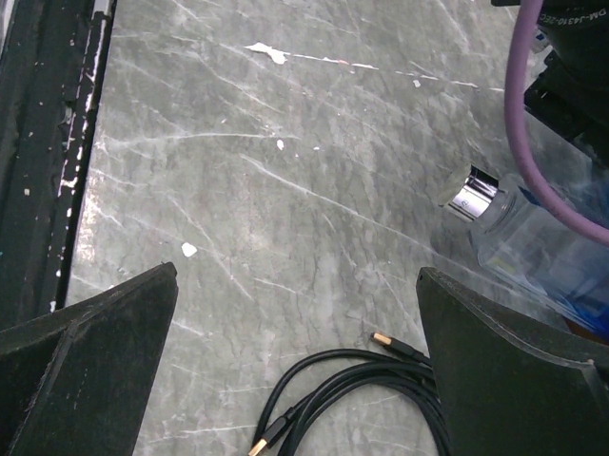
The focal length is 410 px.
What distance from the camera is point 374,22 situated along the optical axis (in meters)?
0.373

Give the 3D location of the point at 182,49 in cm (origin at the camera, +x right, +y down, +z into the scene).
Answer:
(-9.6, -14.0, 32.4)

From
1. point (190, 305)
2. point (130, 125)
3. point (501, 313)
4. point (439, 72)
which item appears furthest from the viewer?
point (439, 72)

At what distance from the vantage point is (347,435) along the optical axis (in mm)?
279

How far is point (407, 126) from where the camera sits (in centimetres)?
35.3

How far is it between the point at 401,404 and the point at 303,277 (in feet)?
0.372

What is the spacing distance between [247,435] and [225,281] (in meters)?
0.101

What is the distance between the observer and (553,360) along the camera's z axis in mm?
67

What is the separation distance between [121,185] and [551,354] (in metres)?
0.281

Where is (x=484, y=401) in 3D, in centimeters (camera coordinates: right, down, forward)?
(4.0, 3.9, 9.1)

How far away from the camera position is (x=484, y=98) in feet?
1.246

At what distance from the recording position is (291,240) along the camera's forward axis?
305mm

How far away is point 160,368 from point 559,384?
0.249m

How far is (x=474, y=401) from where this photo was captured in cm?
9.7

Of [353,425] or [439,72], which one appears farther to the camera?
[439,72]

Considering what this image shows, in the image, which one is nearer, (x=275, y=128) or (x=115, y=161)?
(x=115, y=161)

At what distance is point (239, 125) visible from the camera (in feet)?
1.044
